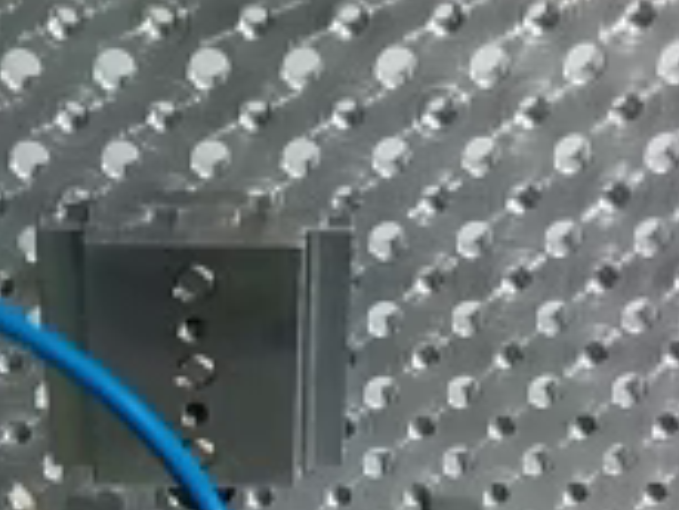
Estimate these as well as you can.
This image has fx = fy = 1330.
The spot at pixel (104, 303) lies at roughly 184 millimetres from the camera.
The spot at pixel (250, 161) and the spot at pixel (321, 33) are 32 millimetres apart.
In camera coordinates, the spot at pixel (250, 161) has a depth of 298 millimetres.
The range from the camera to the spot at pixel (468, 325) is 320 millimetres.
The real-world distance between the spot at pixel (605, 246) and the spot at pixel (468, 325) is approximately 36 millimetres.
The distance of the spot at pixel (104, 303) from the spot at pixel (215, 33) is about 115 millimetres.
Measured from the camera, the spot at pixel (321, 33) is 288 millimetres away.
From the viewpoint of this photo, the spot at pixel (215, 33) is 286 millimetres away.
